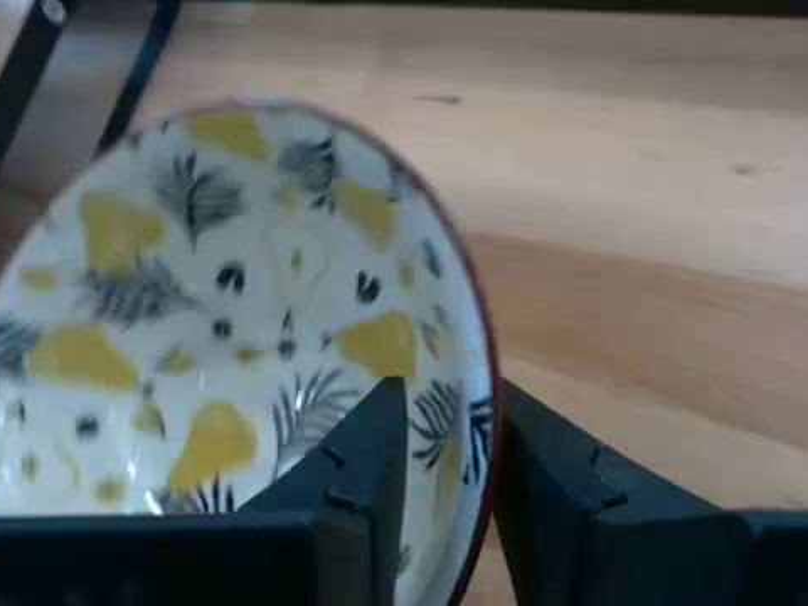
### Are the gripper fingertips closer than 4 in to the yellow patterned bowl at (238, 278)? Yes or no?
Yes.

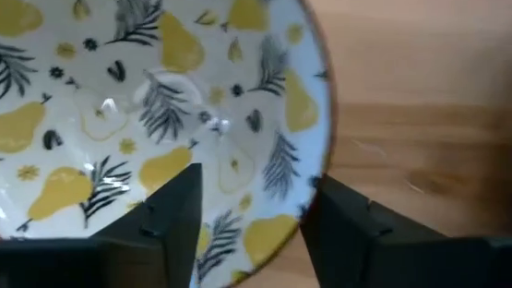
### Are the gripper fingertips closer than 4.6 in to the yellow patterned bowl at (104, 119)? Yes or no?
Yes.

